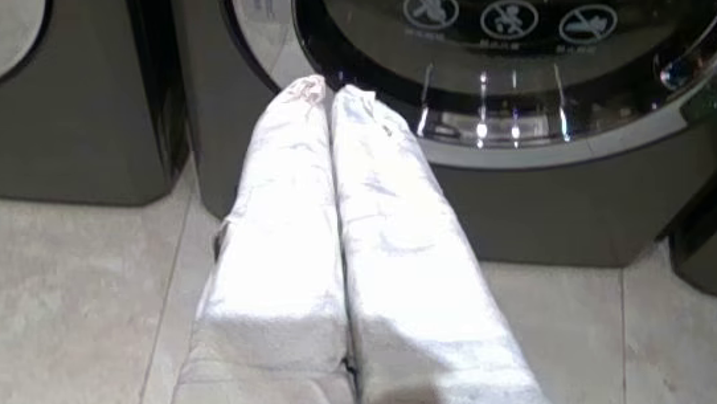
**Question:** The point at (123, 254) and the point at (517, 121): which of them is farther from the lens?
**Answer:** the point at (123, 254)

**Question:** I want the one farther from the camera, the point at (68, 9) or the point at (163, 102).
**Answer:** the point at (163, 102)

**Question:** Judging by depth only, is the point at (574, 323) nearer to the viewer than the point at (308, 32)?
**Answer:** no

